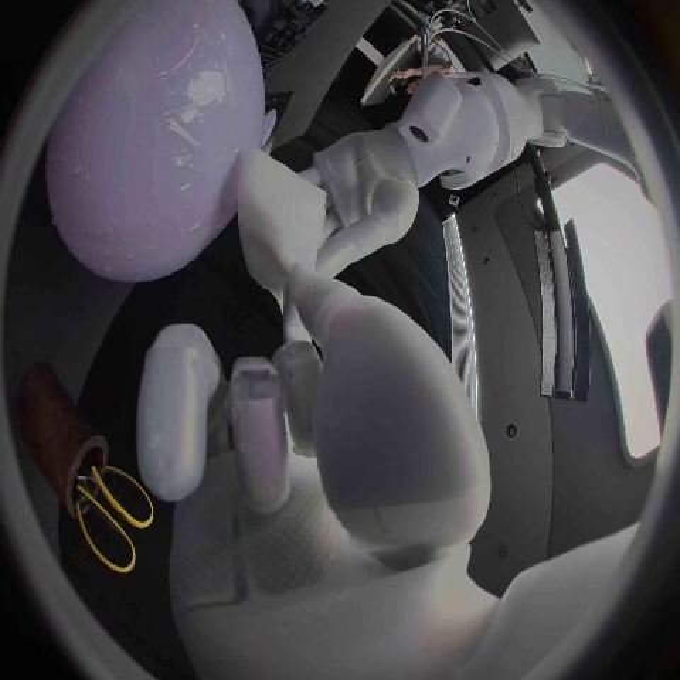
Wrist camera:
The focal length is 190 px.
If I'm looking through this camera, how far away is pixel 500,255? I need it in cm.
149.4 centimetres from the camera.
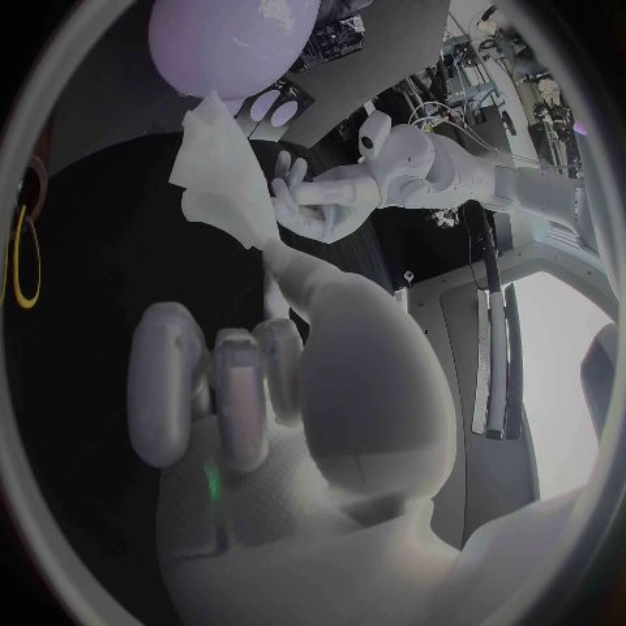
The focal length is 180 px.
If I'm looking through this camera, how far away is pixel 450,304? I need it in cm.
194.3 centimetres from the camera.
